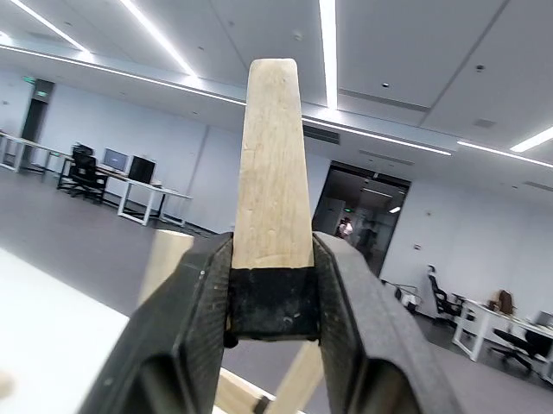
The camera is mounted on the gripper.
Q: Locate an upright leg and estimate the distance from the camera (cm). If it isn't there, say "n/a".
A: (x=270, y=172), 10.2 centimeters
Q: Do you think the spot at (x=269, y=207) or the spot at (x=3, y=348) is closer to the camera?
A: spot at (x=269, y=207)
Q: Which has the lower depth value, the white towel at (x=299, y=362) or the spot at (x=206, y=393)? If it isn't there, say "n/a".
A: n/a
